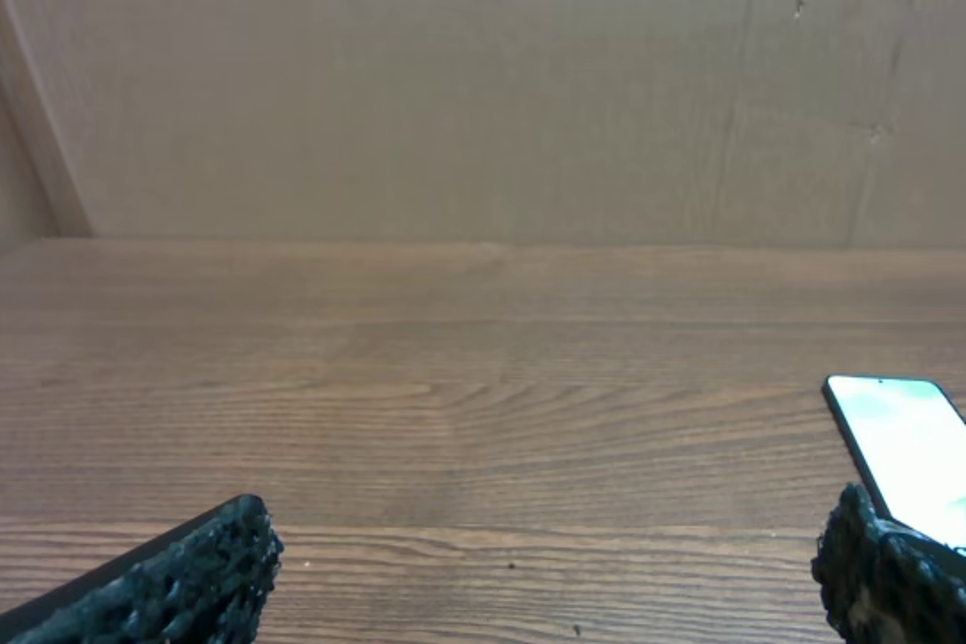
Which way is the phone near <940, 485>, left or right of the gripper jaws? right
Quick one: depth of the phone near <940, 485> in m? No need to be exact. 0.32 metres
